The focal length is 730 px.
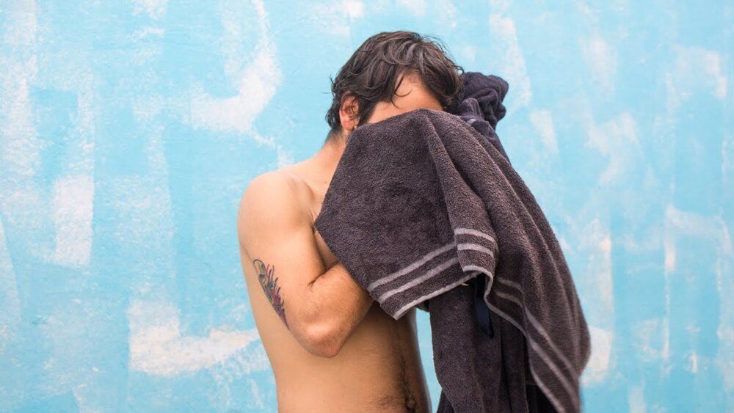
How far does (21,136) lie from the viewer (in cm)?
199

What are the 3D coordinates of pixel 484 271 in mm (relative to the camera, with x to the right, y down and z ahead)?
(181, 100, 1127)

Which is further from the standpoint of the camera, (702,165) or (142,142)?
(702,165)

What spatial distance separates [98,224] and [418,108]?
108 centimetres

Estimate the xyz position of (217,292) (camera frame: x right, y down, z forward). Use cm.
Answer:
(-44, 25, 217)

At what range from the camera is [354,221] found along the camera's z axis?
1287mm

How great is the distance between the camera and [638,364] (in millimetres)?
2709

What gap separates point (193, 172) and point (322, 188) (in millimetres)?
799

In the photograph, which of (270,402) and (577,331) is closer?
(577,331)

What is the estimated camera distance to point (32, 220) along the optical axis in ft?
6.55

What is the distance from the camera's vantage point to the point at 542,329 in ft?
3.83

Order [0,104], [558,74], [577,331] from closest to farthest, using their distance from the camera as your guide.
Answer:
[577,331], [0,104], [558,74]

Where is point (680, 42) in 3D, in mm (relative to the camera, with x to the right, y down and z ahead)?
(1174, -616, 2750)

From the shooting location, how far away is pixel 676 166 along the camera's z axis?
2740 mm

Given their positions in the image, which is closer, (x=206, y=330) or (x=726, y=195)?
(x=206, y=330)

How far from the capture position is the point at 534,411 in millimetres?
1303

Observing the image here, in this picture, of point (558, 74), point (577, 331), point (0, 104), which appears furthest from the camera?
point (558, 74)

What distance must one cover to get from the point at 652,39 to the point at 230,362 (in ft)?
6.23

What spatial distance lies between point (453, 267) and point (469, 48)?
1.45 m

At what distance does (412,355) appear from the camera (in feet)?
5.01

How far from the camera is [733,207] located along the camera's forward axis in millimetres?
2811

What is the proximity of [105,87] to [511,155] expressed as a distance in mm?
1335

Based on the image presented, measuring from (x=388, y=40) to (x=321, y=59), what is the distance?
784mm
